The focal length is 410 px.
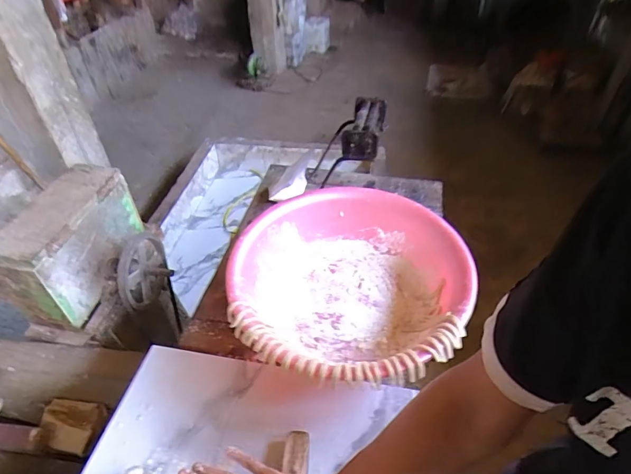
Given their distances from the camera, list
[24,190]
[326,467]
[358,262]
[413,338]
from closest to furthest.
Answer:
[326,467] → [413,338] → [358,262] → [24,190]

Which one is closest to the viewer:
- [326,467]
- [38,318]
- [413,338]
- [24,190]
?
[326,467]

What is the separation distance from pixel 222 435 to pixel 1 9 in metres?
1.613

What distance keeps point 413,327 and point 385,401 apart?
0.156 m

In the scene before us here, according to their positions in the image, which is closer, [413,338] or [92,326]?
[413,338]

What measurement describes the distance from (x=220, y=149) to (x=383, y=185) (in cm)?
164.8

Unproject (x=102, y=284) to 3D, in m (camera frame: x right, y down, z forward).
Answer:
(-0.544, 0.122, 1.041)

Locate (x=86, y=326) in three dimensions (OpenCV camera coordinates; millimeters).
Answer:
(-558, 217, 994)

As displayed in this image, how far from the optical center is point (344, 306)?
780 millimetres

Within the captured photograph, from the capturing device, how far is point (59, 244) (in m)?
0.888

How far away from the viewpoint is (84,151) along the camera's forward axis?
1827mm

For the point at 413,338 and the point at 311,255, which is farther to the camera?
the point at 311,255

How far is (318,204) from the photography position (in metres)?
0.867

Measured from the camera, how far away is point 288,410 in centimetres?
64.0

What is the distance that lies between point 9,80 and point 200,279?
109.8 cm

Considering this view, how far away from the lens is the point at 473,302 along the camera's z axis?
0.635 meters

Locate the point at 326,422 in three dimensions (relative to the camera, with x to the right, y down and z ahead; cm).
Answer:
(1.7, 28.3, 62.4)

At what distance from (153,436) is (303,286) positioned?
368 mm

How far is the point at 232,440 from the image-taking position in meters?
0.611

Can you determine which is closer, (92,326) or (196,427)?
(196,427)

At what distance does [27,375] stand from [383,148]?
197.4cm

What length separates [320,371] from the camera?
568 mm

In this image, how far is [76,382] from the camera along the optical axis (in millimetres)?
966
